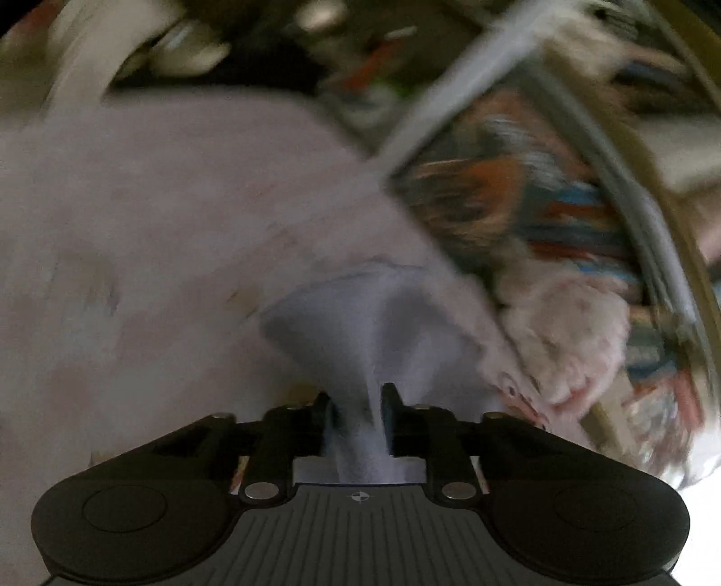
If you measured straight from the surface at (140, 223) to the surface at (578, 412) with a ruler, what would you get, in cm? 56
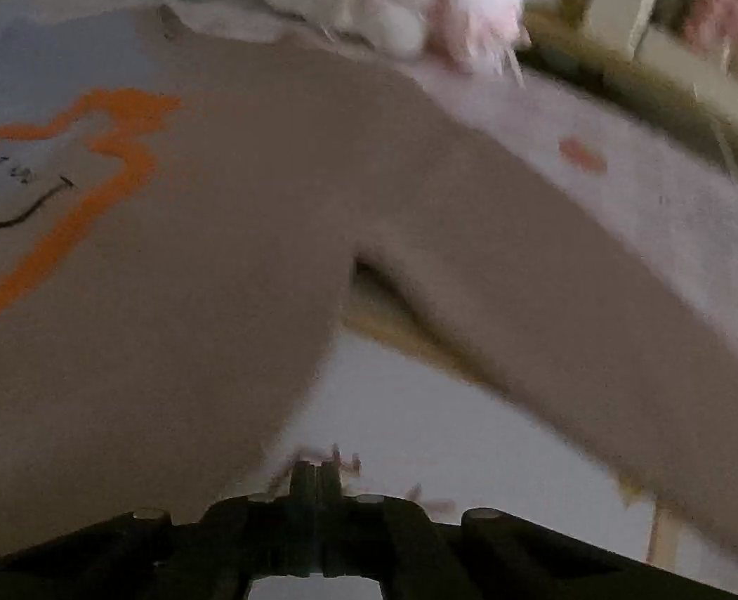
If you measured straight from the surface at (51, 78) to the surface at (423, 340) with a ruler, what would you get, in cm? 31
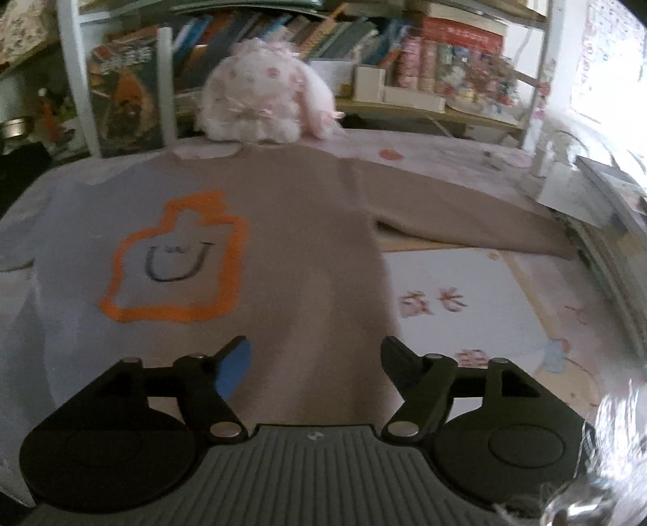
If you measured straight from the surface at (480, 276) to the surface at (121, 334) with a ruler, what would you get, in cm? 33
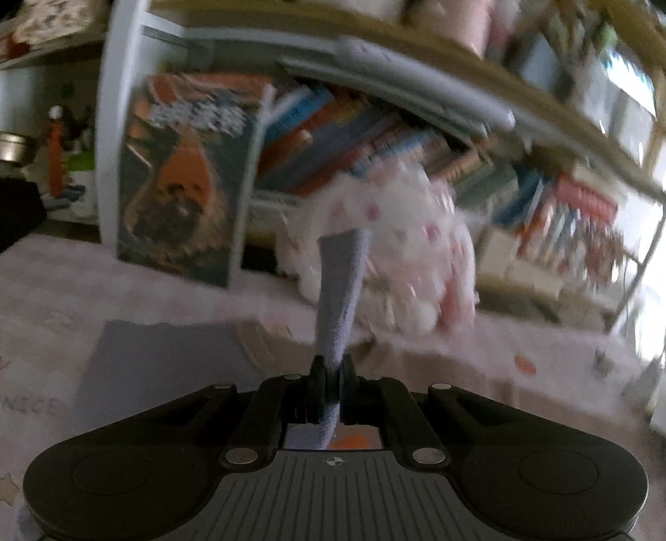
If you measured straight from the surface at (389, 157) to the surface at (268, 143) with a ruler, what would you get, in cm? 16
